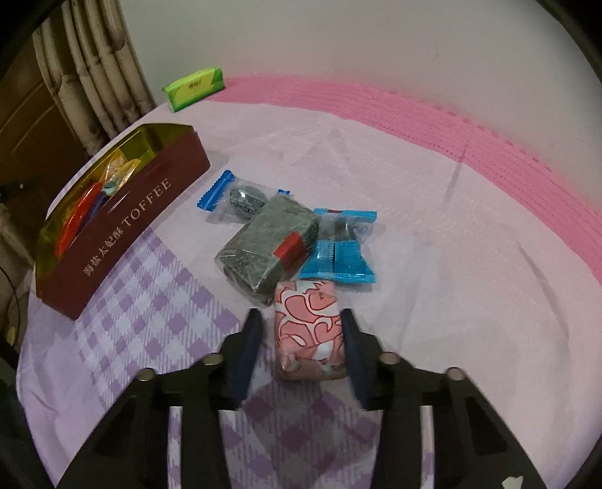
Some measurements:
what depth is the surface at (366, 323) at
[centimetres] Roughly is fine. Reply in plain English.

About 12 cm from the camera.

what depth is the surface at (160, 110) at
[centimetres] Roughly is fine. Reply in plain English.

About 43 cm from the camera.

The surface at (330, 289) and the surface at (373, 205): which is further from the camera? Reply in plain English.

The surface at (373, 205) is further.

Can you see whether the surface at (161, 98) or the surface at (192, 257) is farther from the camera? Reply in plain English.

The more distant is the surface at (161, 98).

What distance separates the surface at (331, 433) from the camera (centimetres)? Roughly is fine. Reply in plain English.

That's 9 cm.

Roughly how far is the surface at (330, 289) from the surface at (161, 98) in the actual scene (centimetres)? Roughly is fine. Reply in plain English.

Estimated: 115 cm.

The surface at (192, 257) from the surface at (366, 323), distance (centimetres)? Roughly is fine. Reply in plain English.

About 13 cm apart.

